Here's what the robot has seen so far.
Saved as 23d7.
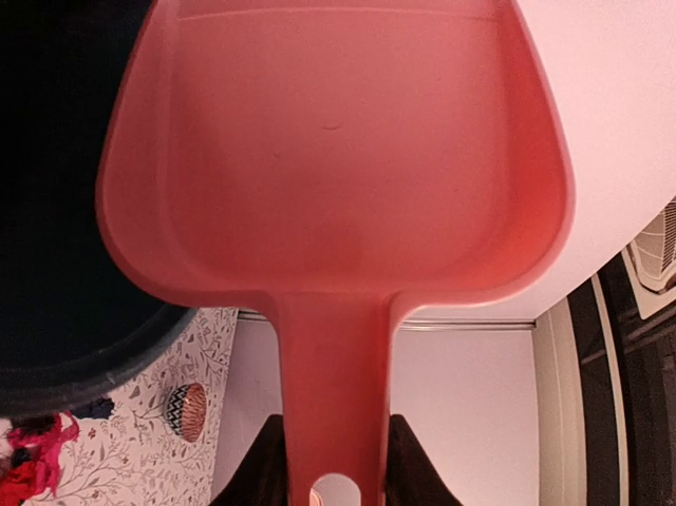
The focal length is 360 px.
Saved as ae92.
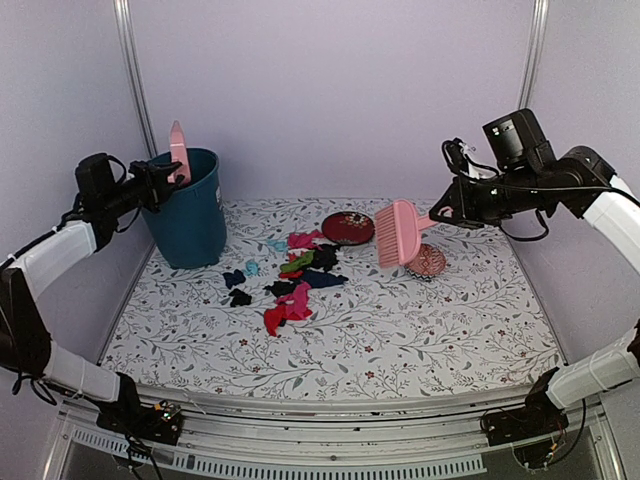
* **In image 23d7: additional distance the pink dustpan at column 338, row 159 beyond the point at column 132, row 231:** 2.3cm
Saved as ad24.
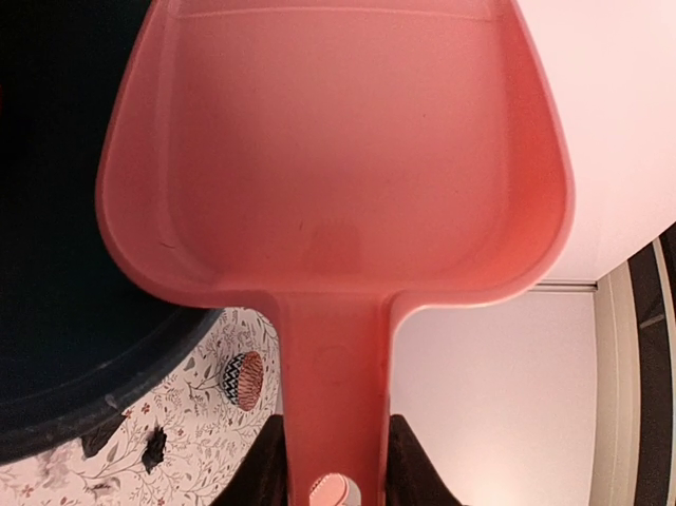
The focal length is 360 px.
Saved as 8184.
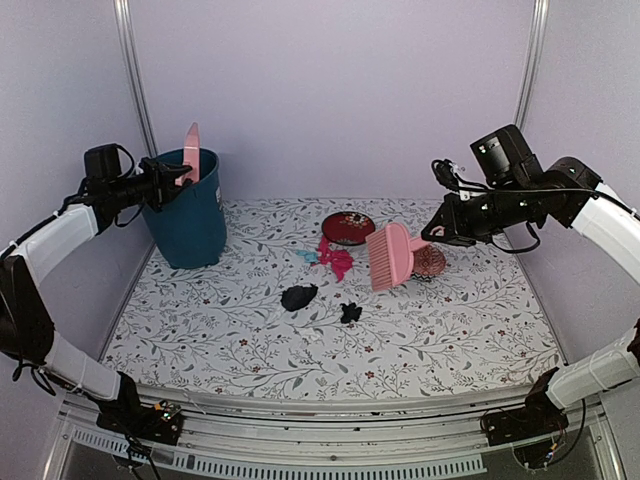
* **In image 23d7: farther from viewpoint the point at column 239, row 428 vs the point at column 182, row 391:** the point at column 239, row 428
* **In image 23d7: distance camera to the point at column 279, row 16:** 11.8cm
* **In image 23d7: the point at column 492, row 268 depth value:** 10.2cm
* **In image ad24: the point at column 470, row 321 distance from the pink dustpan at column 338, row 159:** 95.9cm
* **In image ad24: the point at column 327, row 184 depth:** 11.4cm
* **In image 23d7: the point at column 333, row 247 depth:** 11.5cm
